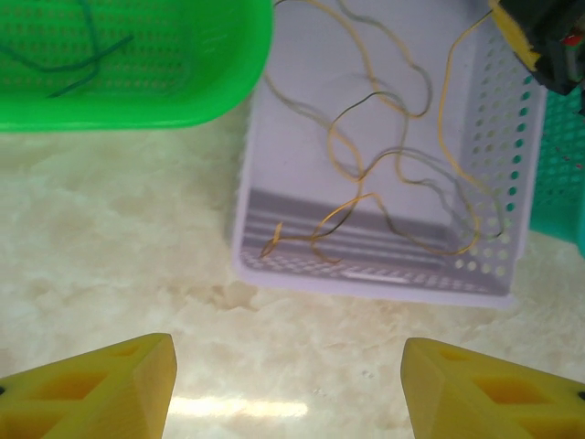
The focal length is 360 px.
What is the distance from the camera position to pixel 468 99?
381mm

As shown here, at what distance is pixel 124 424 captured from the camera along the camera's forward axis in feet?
0.223

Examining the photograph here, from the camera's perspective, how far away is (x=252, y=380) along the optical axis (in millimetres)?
319

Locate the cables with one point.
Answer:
[441,119]

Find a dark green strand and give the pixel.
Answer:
(88, 59)

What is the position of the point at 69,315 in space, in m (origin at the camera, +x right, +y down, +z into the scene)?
(-0.165, 0.071, 0.270)

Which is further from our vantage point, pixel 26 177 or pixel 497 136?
pixel 497 136

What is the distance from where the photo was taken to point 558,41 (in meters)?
0.210

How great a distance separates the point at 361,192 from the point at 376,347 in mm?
157

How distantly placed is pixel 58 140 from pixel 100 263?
0.097 metres

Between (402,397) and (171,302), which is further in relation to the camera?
(402,397)

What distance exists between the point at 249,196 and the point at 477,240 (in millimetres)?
224

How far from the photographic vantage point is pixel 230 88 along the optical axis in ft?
0.685

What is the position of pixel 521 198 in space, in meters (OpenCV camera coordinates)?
(0.206, -0.022, 0.312)

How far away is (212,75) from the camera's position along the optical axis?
0.754 feet

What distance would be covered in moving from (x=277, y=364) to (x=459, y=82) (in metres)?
0.341

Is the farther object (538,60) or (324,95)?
(324,95)

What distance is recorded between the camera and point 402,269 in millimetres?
363

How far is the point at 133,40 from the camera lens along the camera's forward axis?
27.3 centimetres
